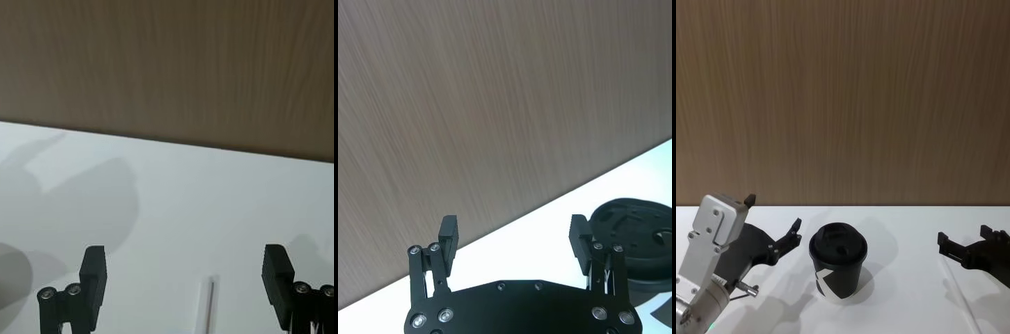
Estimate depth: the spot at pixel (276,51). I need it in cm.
The spot at pixel (276,51) sits about 31.8 cm away.
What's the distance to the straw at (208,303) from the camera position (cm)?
About 27.5 cm from the camera.
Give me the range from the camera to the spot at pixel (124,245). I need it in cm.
I'd say 31.7 cm.
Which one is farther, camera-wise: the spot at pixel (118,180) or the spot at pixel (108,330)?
The spot at pixel (118,180), I'd say.
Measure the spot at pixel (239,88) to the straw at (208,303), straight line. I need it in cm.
Close to 19.0 cm.
